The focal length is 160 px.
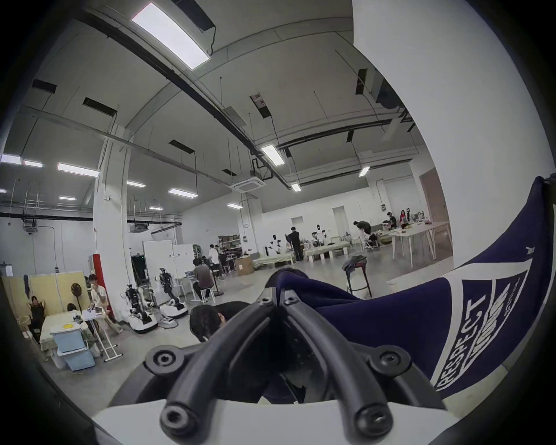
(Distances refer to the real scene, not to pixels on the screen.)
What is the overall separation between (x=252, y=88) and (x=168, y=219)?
9350 mm

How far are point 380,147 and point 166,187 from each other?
11902 mm

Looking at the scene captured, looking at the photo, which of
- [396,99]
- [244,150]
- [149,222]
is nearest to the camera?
[396,99]

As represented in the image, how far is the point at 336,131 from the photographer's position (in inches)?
147.46

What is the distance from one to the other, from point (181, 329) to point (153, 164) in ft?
20.043

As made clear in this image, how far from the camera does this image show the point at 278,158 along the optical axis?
4179mm

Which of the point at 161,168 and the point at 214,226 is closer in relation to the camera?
the point at 161,168

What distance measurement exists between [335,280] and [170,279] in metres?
4.034

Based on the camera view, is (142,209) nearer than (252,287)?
No

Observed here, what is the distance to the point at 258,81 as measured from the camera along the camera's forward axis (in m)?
3.273

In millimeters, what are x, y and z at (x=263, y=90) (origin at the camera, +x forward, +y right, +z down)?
(3629, -399, -3720)

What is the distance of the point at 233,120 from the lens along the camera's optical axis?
4.538 m

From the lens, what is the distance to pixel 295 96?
13.248ft

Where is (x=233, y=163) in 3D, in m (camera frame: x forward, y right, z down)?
(7.285, -2.110, -2.813)

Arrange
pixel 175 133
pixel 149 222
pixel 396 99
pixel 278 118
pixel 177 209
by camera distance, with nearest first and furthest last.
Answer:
pixel 396 99, pixel 175 133, pixel 278 118, pixel 149 222, pixel 177 209

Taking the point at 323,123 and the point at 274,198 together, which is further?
the point at 274,198

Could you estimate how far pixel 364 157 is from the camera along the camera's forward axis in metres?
7.943

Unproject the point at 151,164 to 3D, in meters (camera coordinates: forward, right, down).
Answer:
(5.126, -5.137, -2.370)

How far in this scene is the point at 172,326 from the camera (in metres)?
2.372

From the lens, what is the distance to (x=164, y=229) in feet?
29.138

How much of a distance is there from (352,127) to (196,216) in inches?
376.64

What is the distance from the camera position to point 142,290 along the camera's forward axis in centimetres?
253.7

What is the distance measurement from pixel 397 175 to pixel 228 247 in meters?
10.617
